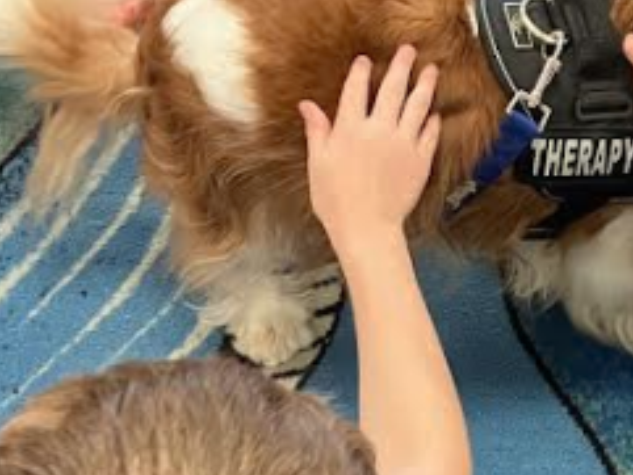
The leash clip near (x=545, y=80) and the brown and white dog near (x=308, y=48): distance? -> 0.18 meters
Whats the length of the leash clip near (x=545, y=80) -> 0.07 meters
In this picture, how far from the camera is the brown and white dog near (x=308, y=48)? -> 1.51 meters
